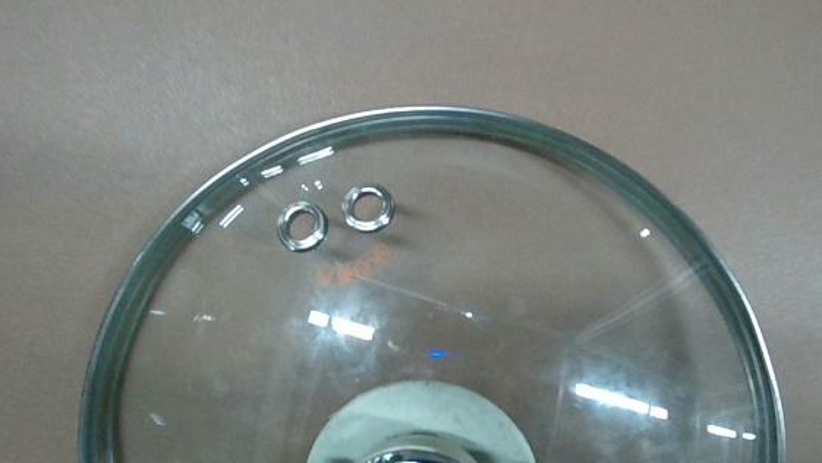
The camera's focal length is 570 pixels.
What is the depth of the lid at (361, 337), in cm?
20.5
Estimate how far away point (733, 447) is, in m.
0.213
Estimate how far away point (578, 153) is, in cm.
20.3
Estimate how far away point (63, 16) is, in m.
0.189
